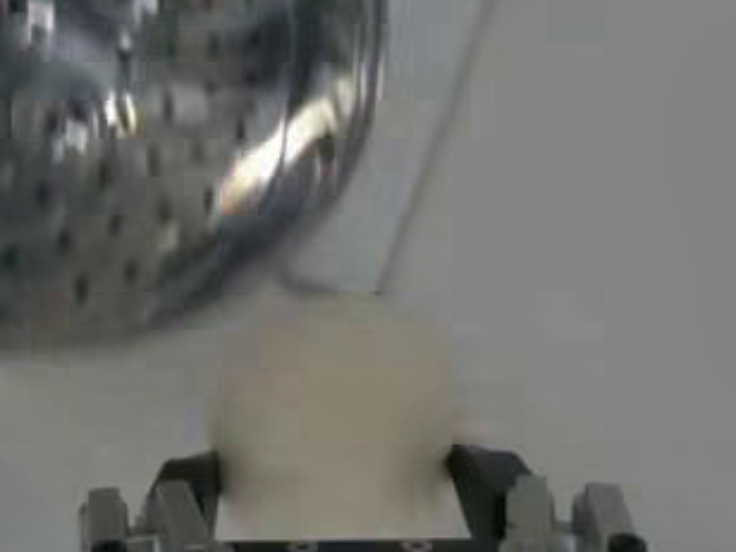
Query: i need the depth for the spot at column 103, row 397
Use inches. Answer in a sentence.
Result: The spot at column 103, row 397 appears at a camera distance of 19.1 inches.
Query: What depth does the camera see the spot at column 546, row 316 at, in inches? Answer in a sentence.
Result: Measured from the camera, the spot at column 546, row 316 is 27.8 inches away.
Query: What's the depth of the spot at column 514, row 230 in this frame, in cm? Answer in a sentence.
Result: Along the camera's viewing axis, the spot at column 514, row 230 is 68.9 centimetres out.
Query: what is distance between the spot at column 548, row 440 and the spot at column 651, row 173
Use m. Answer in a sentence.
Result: A straight line from the spot at column 548, row 440 to the spot at column 651, row 173 would be 0.288 metres long.
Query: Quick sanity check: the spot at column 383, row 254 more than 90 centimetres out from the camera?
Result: No.
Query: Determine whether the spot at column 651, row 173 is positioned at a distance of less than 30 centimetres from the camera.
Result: No.
